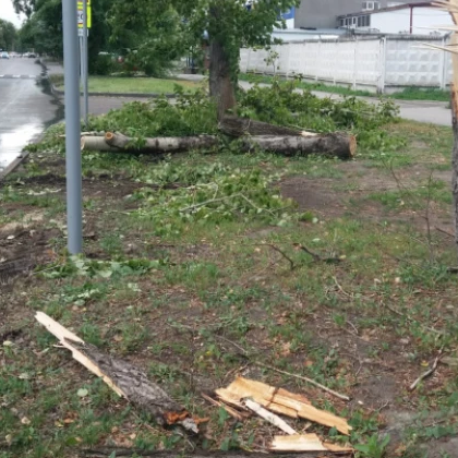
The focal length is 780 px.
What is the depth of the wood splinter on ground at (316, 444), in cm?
295.5
